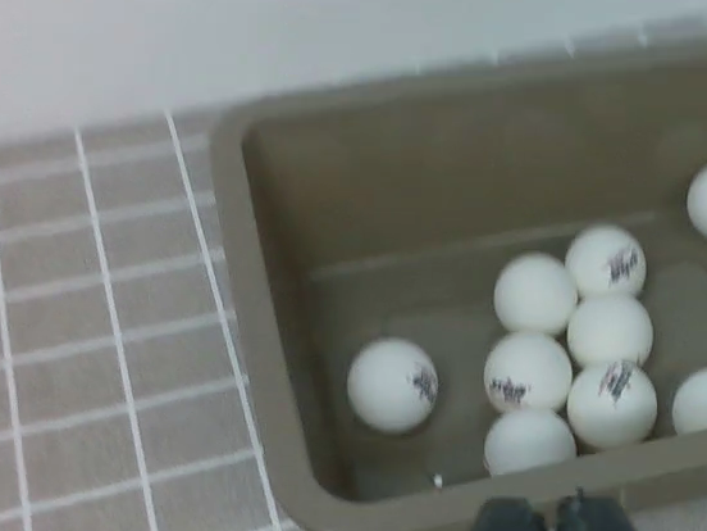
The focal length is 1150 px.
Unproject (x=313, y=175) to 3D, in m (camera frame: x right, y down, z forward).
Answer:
(-0.018, -0.042, 0.548)

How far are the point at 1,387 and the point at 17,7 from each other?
0.604 ft

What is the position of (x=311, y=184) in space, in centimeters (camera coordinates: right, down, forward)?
(-1.9, -3.8, 55.1)

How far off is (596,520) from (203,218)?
537 mm

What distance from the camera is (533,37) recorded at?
0.703 meters

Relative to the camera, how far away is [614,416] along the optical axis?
49.7cm

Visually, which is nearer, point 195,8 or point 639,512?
point 639,512

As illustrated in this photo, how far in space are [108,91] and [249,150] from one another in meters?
0.155

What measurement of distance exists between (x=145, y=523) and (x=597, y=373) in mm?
203

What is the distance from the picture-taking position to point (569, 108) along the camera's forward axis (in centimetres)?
55.1

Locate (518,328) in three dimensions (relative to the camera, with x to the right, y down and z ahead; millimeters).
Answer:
(78, 30, 544)

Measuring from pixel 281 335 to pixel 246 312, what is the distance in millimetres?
17

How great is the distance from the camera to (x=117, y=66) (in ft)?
2.091

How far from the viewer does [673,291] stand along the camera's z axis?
59.5 centimetres

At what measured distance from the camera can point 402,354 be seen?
0.516m

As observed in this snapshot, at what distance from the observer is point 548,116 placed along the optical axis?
1.811 ft

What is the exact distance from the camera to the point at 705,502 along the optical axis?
0.508 m

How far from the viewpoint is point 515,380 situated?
20.12 inches

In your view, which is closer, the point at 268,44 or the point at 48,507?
the point at 48,507

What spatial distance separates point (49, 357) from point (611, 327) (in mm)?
261
